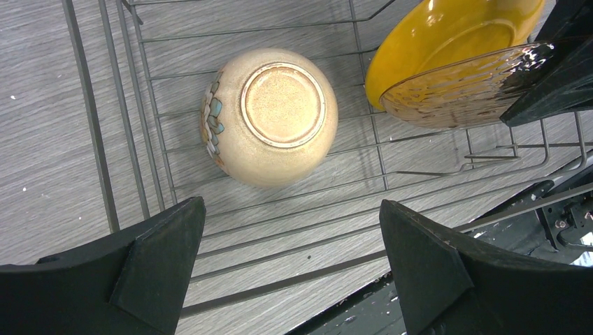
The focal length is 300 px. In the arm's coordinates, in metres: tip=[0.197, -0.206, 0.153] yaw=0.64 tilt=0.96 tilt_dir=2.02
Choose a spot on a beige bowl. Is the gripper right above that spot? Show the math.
Beige bowl: pixel (273, 115)
Spot straight below the gripper: (253, 196)
Offset right in the image: about 0.001 m
Offset up in the image: about 0.057 m
Image right, in the arm's axes = (cos(yaw), sin(yaw)) = (cos(0.64), sin(0.64)) = (0.802, 0.597)
Image up, in the arm's axes = (-sin(yaw), cos(yaw)) = (-0.597, 0.802)
Move = offset right * image right + offset up * image up = 0.001 * (0.802, 0.597) + 0.057 * (-0.597, 0.802) = (-0.033, 0.046) m
Goal = tip + move = (0.197, -0.206) + (-0.033, 0.046) = (0.164, -0.160) m
Distance to move = sqrt((-0.033)^2 + 0.046^2) = 0.057 m
Lined up (within 0.02 m)? 0.057 >= 0.02, so no
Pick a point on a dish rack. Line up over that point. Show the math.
Dish rack: pixel (103, 174)
Spot straight below the gripper: (253, 196)
Offset right in the image: about -0.126 m
Offset up in the image: about 0.019 m
Image right, in the arm's axes = (cos(yaw), sin(yaw)) = (cos(0.64), sin(0.64)) = (0.802, 0.597)
Image up, in the arm's axes = (-sin(yaw), cos(yaw)) = (-0.597, 0.802)
Move = offset right * image right + offset up * image up = -0.126 * (0.802, 0.597) + 0.019 * (-0.597, 0.802) = (-0.112, -0.060) m
Goal = tip + move = (0.197, -0.206) + (-0.112, -0.060) = (0.085, -0.266) m
Distance to move = sqrt((-0.112)^2 + (-0.060)^2) = 0.127 m
Lined up already (within 0.02 m)? 0.127 >= 0.02, so no
